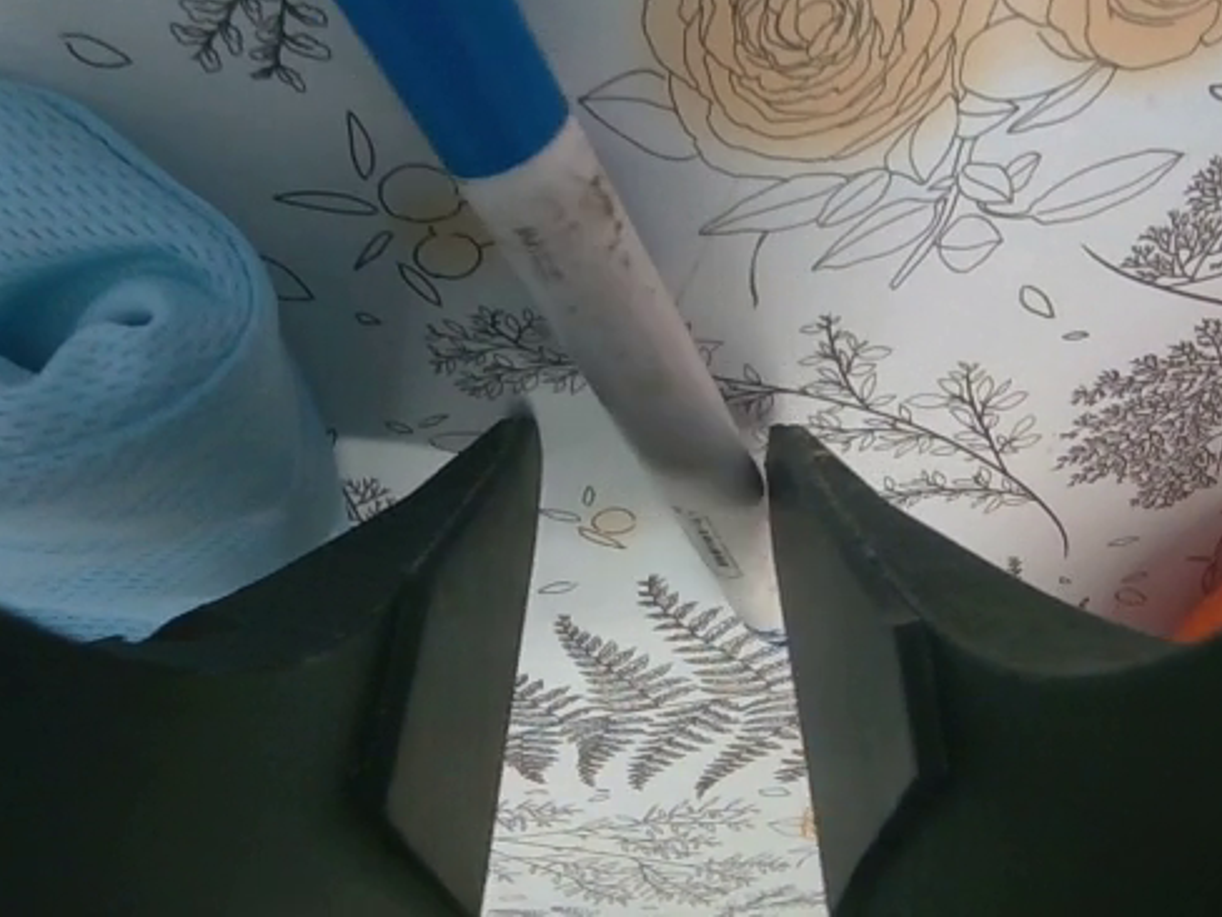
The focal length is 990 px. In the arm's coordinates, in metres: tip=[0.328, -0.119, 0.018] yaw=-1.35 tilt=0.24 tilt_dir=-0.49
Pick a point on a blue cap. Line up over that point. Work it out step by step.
Blue cap: at (479, 141)
Going straight down, the gripper lands at: (650, 443)
Gap right in the image ≈ -0.018 m
Gap up in the image ≈ 0.061 m
Image right, in the arm's axes = (cos(yaw), sin(yaw)) = (cos(-1.35), sin(-1.35)) = (0.219, -0.976)
Image up, in the arm's axes = (-sin(yaw), cos(yaw)) = (0.976, 0.219)
Move = gap right × image right + gap up × image up = -0.018 × (0.219, -0.976) + 0.061 × (0.976, 0.219) = (0.056, 0.031) m
Target = tip + move = (0.328, -0.119) + (0.056, 0.031) = (0.384, -0.088) m
Length of the move = √(0.056² + 0.031²) = 0.064 m
Lined up to begin with (within 0.02 m)? 0.064 ≥ 0.02, so no
